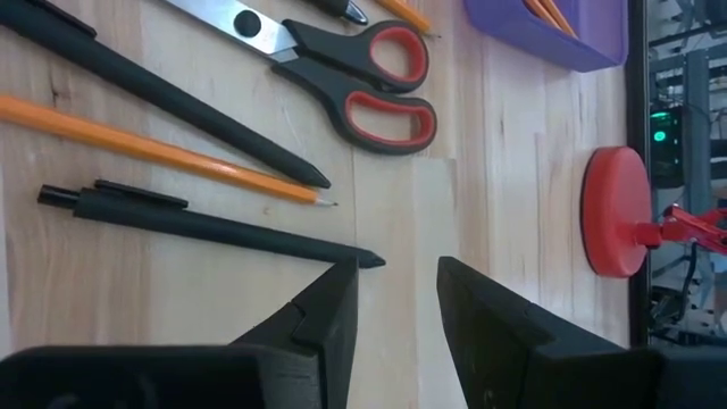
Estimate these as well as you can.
A curtain drawn across the picture starting from the right side would cover which first, the pencil located at (159, 148) or the scissors located at (364, 78)?
Answer:
The scissors.
In image pixels, stepping by dx = x of the scissors located at (364, 78) minus x of the pencil located at (159, 148) moves you which way, left or right?
Answer:
Right.
